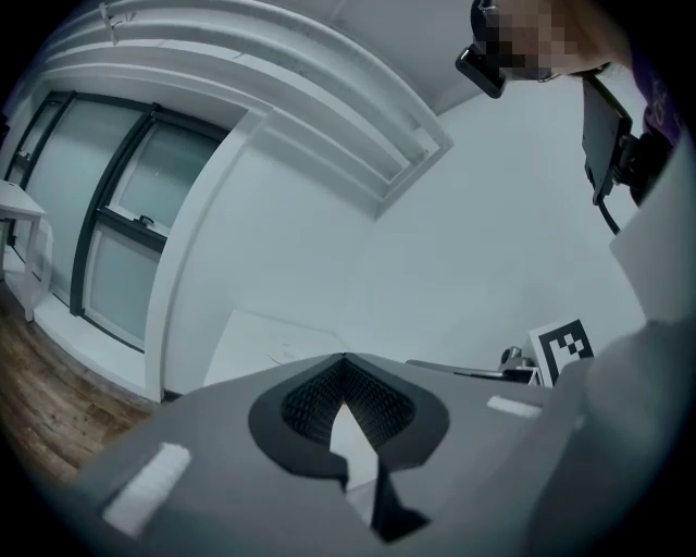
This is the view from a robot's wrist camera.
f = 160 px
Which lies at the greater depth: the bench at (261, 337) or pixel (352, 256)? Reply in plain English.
That's pixel (352, 256).
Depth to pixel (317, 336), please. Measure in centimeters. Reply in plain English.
Approximately 83.0 cm.
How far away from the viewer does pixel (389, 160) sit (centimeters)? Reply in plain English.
Depth: 100.6 cm.
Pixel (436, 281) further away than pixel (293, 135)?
Nope
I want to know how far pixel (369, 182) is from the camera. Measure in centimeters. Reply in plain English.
Close to 103.9 cm.
